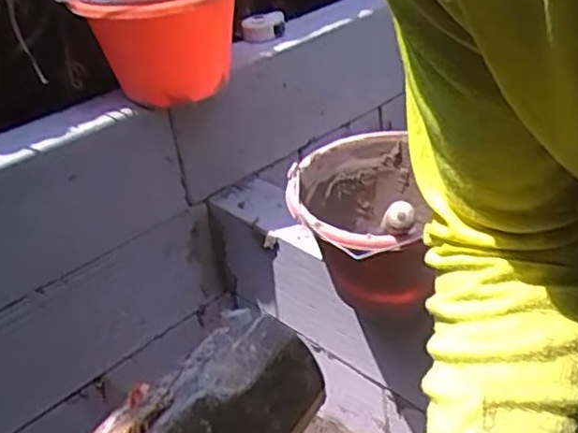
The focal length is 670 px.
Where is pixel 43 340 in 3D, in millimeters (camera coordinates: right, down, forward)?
(-374, 190, 1042)

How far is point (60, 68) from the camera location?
1.018 meters

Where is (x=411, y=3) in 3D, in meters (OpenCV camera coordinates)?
(0.053, -0.092, 0.286)

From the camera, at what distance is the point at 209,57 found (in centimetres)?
102.8

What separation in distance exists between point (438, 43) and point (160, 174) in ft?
2.748

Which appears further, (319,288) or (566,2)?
(319,288)

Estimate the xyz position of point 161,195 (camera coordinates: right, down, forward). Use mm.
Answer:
(-206, -34, 1096)

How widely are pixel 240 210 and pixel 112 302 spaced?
0.256 m

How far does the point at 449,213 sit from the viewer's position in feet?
1.197

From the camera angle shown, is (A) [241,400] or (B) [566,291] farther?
(B) [566,291]

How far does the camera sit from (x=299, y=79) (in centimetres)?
124.5

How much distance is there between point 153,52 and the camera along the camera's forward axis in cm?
98.7

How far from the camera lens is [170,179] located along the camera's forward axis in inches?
43.32

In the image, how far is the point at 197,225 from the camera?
1.163 metres

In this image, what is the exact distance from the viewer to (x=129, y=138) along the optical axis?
1.034 m

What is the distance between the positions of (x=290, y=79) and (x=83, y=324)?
21.88 inches

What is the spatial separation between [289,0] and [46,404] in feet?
2.809

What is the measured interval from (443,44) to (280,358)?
162 mm

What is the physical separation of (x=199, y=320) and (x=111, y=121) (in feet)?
1.288

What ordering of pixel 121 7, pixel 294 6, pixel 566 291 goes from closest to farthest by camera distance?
pixel 566 291, pixel 121 7, pixel 294 6

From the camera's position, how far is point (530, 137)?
0.993ft

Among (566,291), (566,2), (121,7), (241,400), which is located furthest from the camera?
(121,7)

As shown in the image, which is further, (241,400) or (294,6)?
(294,6)
